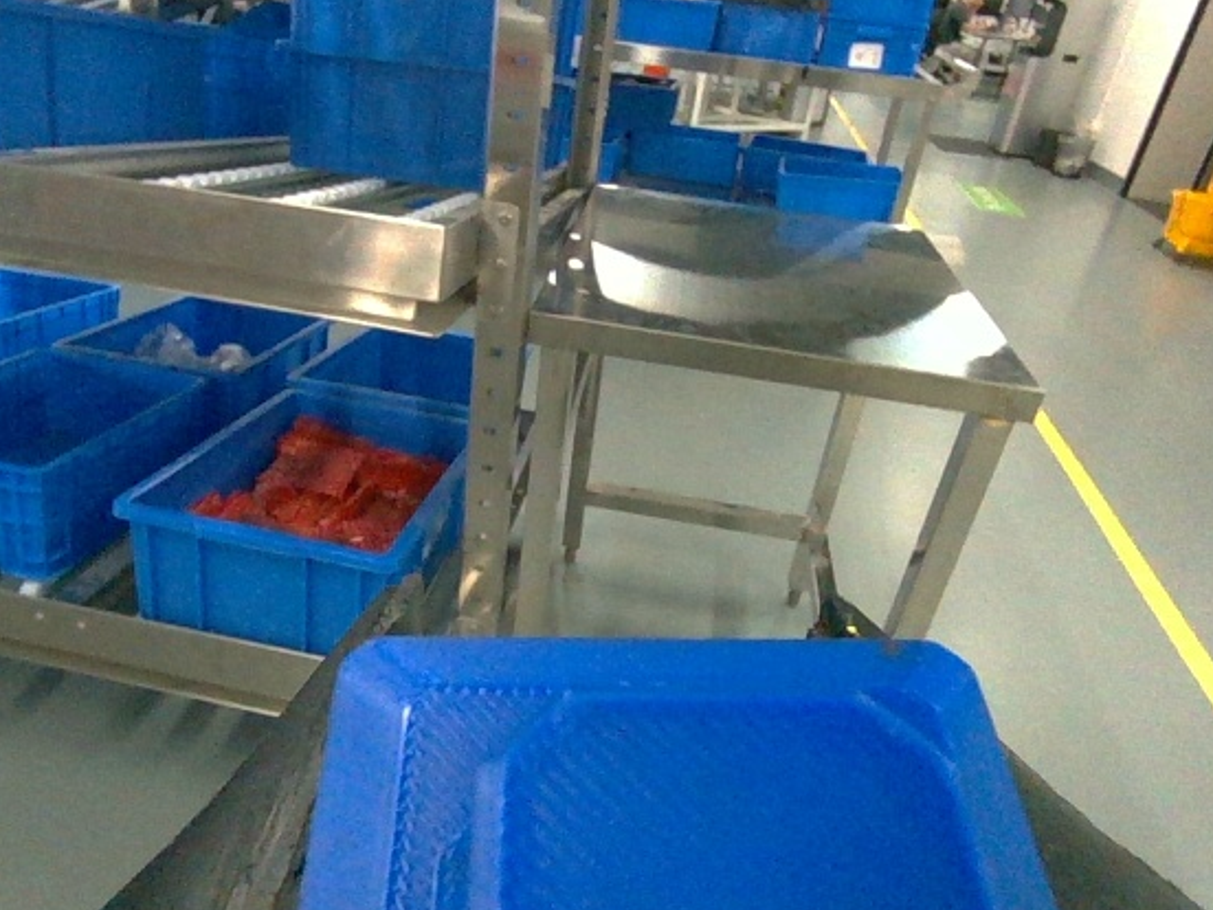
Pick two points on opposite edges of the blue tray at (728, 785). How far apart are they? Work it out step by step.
Real size: about 5.1 cm
Opposite edges: (319, 785), (1014, 785)
Size in the image = 1014 - 319 = 695 px
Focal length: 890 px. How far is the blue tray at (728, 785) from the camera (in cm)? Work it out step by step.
Distance from the camera = focal length * real size / size in the image = 890 * 5.1 / 695 = 6.5 cm
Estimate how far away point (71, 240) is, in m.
0.826
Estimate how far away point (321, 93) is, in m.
1.232
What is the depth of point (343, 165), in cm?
126.5
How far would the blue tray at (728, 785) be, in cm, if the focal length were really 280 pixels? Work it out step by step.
Distance from the camera = focal length * real size / size in the image = 280 * 5.1 / 695 = 2.1 cm
